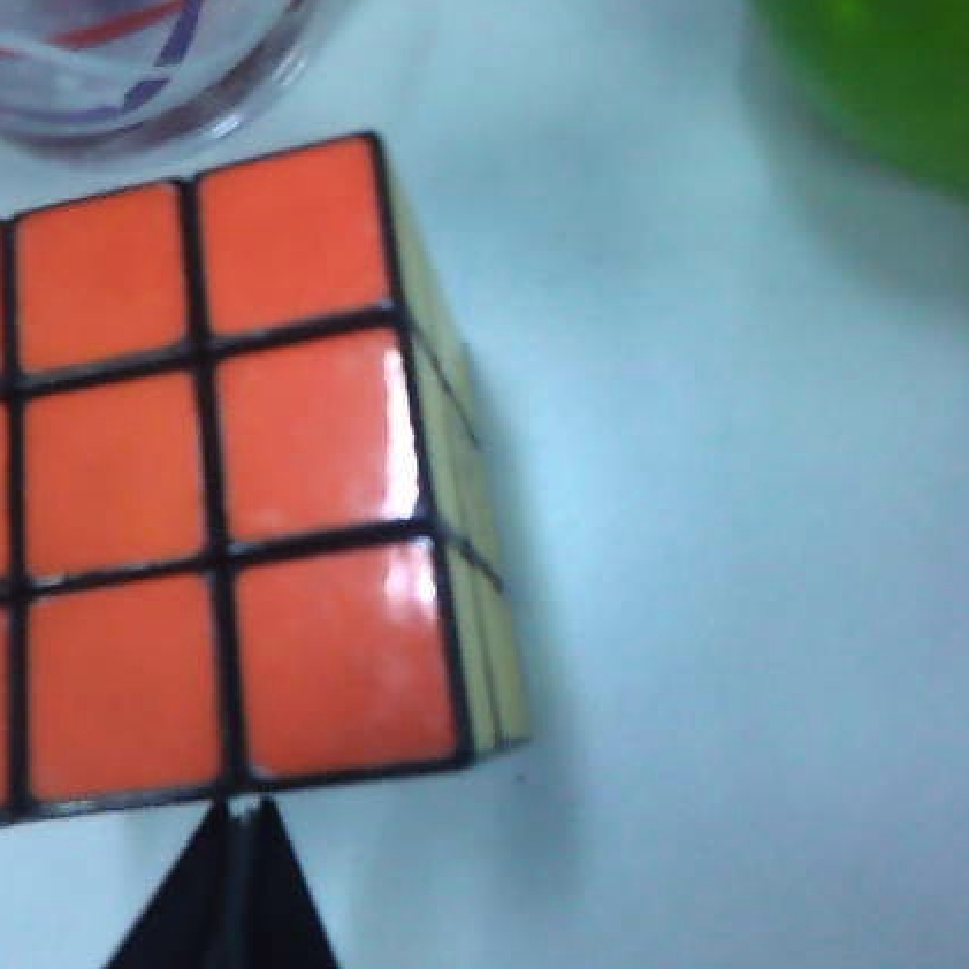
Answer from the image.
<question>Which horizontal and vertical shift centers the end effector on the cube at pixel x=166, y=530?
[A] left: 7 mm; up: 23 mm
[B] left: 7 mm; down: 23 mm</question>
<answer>[A]</answer>
